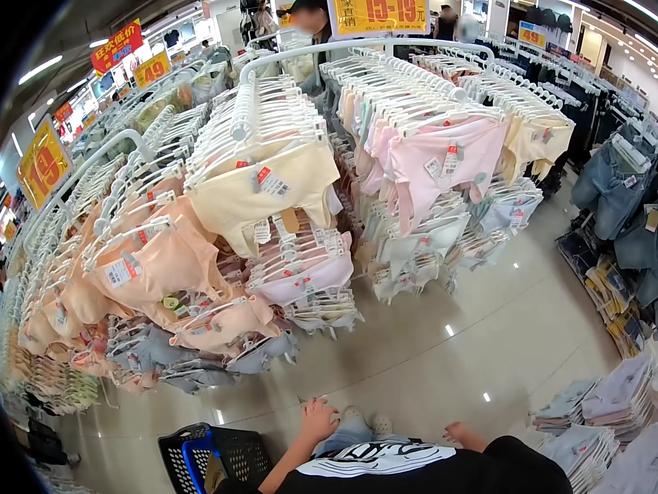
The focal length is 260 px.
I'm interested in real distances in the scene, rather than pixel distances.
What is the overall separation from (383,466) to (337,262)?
52.6cm

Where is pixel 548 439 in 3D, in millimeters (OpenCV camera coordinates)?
(748, 677, 433)

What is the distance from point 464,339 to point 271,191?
4.424 ft

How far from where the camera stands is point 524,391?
3.210 ft

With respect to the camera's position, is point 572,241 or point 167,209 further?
point 572,241

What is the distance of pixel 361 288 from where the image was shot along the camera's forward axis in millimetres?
1642

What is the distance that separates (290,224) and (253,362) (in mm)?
673

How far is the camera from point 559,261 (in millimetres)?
1385

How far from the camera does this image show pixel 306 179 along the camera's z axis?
486 millimetres

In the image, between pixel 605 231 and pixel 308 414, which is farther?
pixel 605 231

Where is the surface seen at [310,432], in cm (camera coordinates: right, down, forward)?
(-5.2, 37.7, 42.3)

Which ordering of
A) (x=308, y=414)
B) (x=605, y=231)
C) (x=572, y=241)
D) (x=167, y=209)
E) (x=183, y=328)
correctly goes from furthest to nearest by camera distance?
(x=572, y=241), (x=605, y=231), (x=183, y=328), (x=308, y=414), (x=167, y=209)

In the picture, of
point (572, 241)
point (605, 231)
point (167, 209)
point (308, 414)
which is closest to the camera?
point (167, 209)

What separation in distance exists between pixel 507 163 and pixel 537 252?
51.93 inches

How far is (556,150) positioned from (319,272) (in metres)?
0.86

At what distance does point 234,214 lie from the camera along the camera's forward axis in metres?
0.49

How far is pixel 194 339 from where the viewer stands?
2.131 ft

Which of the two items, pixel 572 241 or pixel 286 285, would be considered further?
pixel 572 241

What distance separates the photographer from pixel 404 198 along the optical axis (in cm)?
51.5

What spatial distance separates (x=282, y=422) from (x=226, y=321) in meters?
0.87

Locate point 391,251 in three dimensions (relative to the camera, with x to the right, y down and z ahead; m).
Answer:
(0.193, 0.015, 0.775)

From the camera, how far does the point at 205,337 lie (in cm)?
66.6

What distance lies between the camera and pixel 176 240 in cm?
38.5
